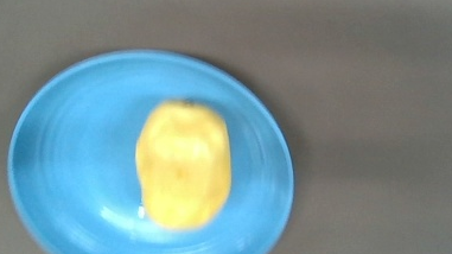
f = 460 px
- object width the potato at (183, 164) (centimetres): 5.9
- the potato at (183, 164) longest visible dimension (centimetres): 8.5
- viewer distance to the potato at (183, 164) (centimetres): 28.4
